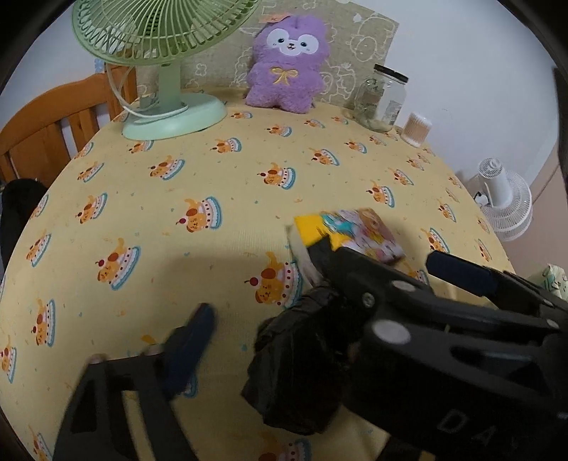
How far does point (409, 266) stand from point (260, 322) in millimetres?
134

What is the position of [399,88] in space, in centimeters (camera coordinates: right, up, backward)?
(21.6, 30.3, -29.1)

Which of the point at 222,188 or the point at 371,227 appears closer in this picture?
the point at 371,227

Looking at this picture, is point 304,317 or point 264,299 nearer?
point 304,317

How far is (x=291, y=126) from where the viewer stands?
0.965 ft

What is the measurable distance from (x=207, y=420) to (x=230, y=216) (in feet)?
0.47

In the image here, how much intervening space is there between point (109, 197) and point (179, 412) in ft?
0.62

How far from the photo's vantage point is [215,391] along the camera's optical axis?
93 millimetres

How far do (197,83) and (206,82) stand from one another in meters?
0.02

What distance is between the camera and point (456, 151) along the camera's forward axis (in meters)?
0.51

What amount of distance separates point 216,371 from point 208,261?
7.1 cm

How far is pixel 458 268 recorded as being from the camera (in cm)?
11.3

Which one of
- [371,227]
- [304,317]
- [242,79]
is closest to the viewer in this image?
[304,317]

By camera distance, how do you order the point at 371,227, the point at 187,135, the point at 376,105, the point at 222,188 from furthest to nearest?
the point at 376,105, the point at 187,135, the point at 222,188, the point at 371,227

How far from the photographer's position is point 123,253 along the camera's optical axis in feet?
0.42

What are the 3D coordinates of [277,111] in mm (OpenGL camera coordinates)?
(-16, 238, -327)

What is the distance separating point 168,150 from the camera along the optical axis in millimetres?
208

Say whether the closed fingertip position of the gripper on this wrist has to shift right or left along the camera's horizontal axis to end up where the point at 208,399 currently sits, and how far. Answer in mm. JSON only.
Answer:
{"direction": "left", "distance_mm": 41}

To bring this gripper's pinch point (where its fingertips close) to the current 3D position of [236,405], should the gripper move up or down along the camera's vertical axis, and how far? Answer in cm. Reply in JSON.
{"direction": "down", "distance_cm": 4.8}

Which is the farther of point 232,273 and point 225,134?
point 225,134

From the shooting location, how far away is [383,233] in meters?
0.15

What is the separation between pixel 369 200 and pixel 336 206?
0.153 feet

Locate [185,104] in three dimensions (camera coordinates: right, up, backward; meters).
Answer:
(-0.155, 0.223, -0.258)

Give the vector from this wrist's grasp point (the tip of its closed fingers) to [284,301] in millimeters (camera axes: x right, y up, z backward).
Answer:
(-1, 1, -2)

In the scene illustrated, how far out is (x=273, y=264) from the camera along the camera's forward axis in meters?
0.15

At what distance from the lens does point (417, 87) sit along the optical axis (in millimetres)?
363

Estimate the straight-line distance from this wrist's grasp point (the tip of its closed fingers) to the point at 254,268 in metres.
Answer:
0.03
